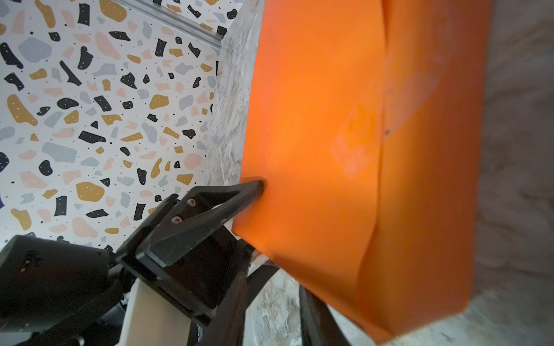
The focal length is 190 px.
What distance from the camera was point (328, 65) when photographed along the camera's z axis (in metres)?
0.082

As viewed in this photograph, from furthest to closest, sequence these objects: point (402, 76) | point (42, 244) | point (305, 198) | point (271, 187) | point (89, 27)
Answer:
point (89, 27) → point (42, 244) → point (271, 187) → point (305, 198) → point (402, 76)

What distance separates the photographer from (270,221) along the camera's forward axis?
0.378 ft

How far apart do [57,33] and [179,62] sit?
0.963 feet

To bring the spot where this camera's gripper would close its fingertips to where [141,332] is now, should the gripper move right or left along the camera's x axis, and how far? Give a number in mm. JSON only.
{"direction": "left", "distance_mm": 82}

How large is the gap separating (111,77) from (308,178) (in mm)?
742

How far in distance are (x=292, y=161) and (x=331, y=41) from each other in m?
0.053

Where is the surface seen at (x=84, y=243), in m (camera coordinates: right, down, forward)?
(-0.558, 0.199, 0.574)

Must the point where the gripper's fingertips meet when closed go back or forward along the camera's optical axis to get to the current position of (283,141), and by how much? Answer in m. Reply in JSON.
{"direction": "forward", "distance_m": 0.019}

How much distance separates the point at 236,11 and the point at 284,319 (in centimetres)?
70.7

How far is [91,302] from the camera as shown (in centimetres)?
13.8

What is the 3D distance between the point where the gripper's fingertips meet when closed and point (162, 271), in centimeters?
8.2

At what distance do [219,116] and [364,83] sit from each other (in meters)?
0.537

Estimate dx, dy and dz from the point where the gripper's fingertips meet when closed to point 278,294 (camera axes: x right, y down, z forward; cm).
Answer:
(0.5, 8.2, 13.0)

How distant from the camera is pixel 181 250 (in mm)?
126

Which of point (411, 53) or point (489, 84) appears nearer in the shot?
point (411, 53)

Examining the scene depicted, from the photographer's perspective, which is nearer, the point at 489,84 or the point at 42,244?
the point at 489,84

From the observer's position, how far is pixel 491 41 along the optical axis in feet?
0.328

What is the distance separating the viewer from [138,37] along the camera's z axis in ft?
1.958

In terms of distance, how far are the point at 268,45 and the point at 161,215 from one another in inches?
5.69

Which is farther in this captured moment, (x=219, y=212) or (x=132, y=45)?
(x=132, y=45)

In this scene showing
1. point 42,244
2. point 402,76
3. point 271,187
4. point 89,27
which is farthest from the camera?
point 89,27

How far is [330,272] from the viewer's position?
2.97 inches

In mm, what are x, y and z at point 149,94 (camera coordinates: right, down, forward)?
(-397, -231, 624)

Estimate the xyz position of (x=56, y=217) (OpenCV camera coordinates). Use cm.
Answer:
(-60.4, 11.9, 53.9)

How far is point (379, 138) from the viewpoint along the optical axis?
0.200 feet

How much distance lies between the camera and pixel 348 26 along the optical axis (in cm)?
7.4
